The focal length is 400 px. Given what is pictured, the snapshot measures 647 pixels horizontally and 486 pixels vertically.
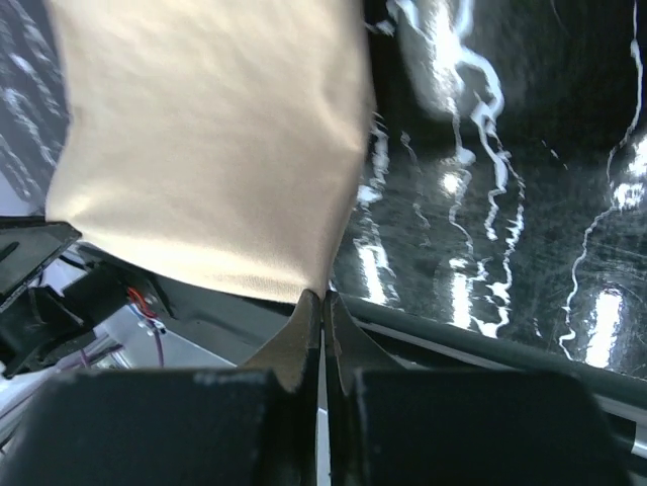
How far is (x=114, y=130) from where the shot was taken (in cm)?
25.1

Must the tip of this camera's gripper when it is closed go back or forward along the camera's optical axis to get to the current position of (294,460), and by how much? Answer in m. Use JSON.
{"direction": "back", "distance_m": 0.092}

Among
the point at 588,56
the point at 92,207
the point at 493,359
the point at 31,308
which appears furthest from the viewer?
the point at 31,308

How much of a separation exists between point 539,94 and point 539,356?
13.1 centimetres

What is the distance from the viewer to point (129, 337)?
0.694 m

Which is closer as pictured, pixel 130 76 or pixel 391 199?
pixel 391 199

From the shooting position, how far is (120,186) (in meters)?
0.246

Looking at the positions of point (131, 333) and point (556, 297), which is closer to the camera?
point (556, 297)

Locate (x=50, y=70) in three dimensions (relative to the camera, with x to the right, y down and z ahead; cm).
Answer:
(-23.4, -14.9, 33.1)

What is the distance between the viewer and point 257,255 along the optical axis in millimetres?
189

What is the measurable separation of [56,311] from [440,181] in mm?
456

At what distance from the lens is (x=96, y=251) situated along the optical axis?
54.0cm

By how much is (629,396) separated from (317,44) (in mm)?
212

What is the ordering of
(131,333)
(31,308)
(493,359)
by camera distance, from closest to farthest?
1. (493,359)
2. (31,308)
3. (131,333)

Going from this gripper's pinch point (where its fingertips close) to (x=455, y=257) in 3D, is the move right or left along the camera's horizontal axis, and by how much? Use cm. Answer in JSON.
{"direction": "right", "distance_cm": 6.5}

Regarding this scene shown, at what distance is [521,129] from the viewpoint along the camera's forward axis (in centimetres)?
14.5

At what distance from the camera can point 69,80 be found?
0.269 meters

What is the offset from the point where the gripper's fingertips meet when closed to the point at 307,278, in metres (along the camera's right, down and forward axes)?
(-0.007, -0.006, 0.020)

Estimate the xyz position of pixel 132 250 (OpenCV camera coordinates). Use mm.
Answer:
(-116, 2, 235)

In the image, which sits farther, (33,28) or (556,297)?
(33,28)

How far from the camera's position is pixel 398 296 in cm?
23.5

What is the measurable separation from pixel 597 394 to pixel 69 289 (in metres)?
0.529

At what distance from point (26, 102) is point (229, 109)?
32.9cm

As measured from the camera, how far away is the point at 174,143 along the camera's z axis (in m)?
0.228

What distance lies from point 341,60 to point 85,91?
19.7 cm

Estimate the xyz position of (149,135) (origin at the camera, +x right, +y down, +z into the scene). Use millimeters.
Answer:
(-108, -68, 237)

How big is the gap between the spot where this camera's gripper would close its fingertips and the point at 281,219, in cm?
5.8
